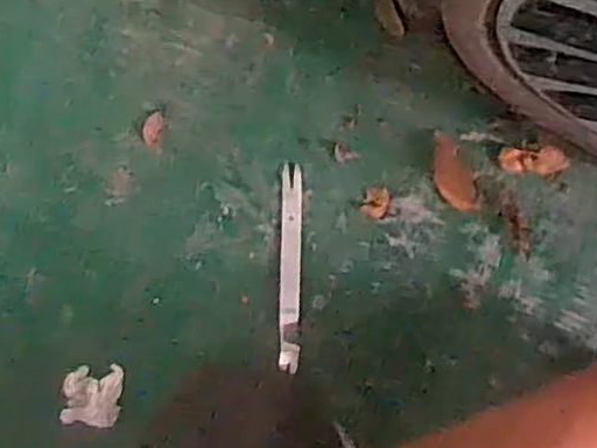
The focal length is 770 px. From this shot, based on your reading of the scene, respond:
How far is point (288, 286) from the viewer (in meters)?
0.863

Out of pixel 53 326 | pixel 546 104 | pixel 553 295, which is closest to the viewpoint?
pixel 546 104

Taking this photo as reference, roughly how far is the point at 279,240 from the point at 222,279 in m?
0.079

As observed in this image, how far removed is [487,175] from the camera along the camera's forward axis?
0.841 metres

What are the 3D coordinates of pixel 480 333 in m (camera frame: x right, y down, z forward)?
(0.193, 0.116, 0.838)

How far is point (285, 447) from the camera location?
844 mm

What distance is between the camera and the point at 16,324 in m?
0.922

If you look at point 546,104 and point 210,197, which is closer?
point 546,104

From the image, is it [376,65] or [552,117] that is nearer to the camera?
[552,117]

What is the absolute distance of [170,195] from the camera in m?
0.906

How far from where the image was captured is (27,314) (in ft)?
3.022

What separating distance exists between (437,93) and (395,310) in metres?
0.240

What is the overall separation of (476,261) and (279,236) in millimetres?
216

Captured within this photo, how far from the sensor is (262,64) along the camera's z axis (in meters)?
0.901

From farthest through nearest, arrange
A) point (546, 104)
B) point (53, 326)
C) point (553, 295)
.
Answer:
point (53, 326), point (553, 295), point (546, 104)

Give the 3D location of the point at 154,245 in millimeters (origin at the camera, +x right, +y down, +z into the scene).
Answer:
(-170, 26, 904)

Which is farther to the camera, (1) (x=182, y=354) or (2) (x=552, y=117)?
(1) (x=182, y=354)

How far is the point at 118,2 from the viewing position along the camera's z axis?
940mm

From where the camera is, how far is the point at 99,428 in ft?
2.833

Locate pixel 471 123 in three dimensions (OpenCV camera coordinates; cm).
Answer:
(18.6, -10.8, 84.5)

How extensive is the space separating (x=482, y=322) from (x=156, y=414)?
0.372m

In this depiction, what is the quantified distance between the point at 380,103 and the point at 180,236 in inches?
10.83

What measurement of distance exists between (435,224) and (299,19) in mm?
281
